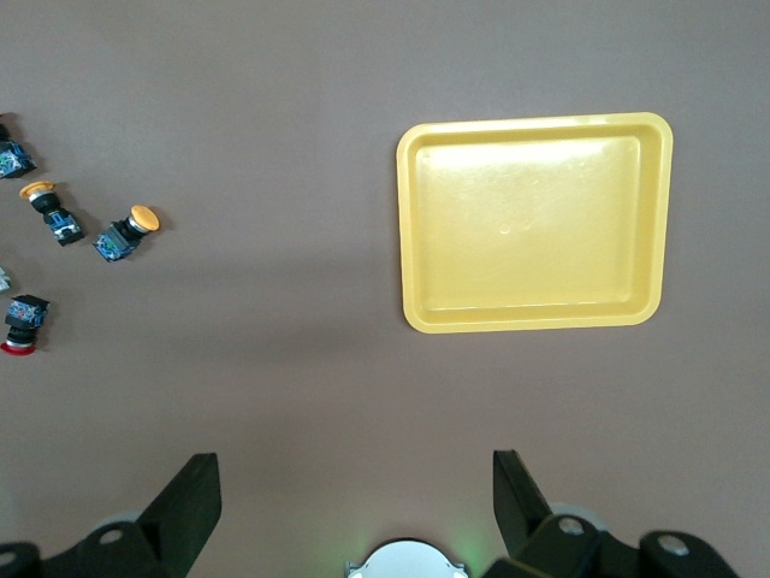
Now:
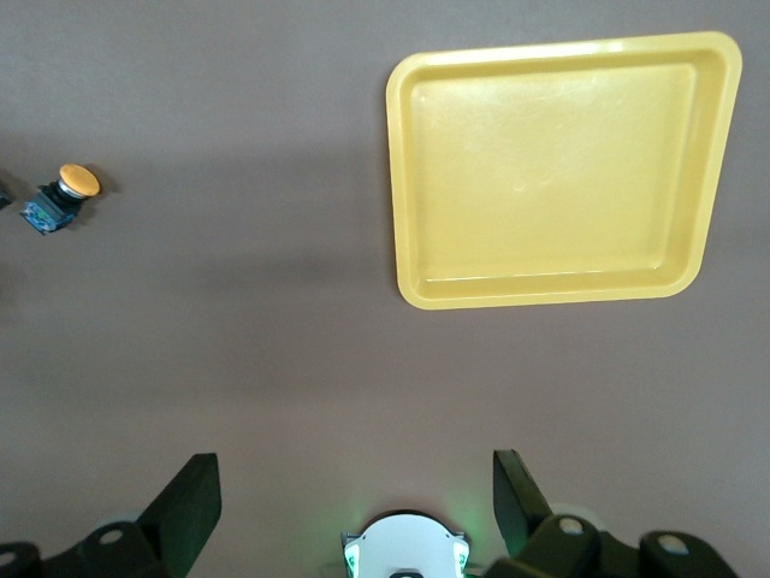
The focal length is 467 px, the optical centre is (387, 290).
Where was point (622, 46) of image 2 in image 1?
[581, 121]
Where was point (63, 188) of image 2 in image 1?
[131, 223]
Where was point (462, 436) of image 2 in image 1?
[461, 460]
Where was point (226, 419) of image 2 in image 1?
[244, 439]
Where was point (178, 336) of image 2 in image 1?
[209, 357]
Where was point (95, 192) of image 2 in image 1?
[156, 228]
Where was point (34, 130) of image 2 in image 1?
[113, 179]
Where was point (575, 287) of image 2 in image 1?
[556, 315]
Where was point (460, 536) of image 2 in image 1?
[460, 568]
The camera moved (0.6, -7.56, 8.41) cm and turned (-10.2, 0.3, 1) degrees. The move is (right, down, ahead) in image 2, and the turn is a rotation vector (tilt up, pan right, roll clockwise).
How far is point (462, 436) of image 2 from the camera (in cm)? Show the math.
Same point in image 1: (461, 460)
Lens distortion: small
Corrected for the turn = (461, 460) rotated by (10.2, -0.3, -1) degrees = (457, 369)
Parallax in y = 369 - 436 = -67 px
Pixels from centre = 369 - 290 = 79 px
Depth = (focal length × move down - pixels from centre × move ahead) / parallax = (467 × (-7.56) - 79 × 8.41) / (-67) = (-3530.52 - 664.39) / (-67) = -4194.91 / (-67) = 62.6 cm
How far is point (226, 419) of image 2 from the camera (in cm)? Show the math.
Same point in image 1: (244, 439)
Lens distortion: small
Corrected for the turn = (244, 439) rotated by (10.2, -0.3, -1) degrees = (249, 354)
Parallax in y = 354 - 419 = -65 px
Pixels from centre = 354 - 290 = 64 px
Depth = (focal length × move down - pixels from centre × move ahead) / parallax = (467 × (-7.56) - 64 × 8.41) / (-65) = (-3530.52 - 538.24) / (-65) = -4068.76 / (-65) = 62.6 cm
